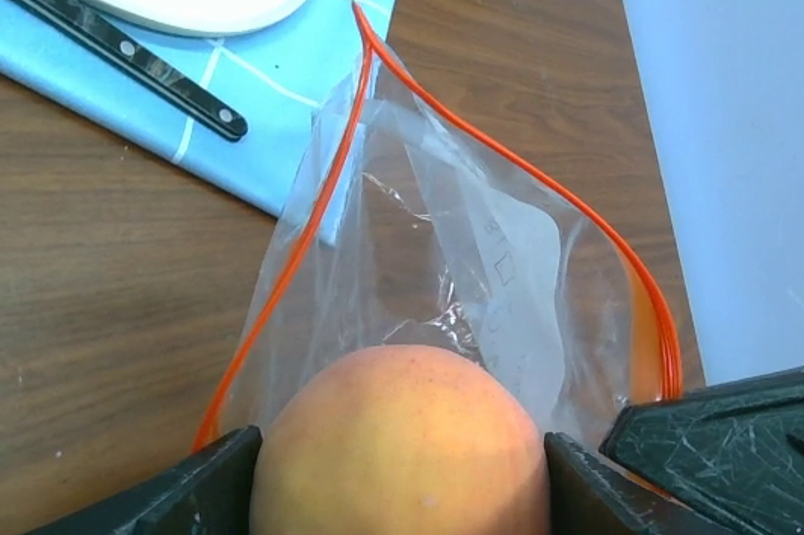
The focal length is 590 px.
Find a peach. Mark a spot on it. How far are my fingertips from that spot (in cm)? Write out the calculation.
Where the fingertips would meet: pixel (400, 448), depth ≈ 14.8 cm
Peach: pixel (401, 520), depth ≈ 10.9 cm
Forward = object depth - fingertip depth = 10.9 - 14.8 = -3.9 cm
Right of the fingertips ≈ 0.2 cm
Down from the fingertips ≈ 0.7 cm
Straight-line distance = sqrt(forward^2 + right^2 + down^2) = sqrt((-3.9)^2 + 0.2^2 + 0.7^2) = 4.0 cm
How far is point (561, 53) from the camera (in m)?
0.509
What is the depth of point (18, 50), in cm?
22.0
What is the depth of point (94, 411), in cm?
22.8
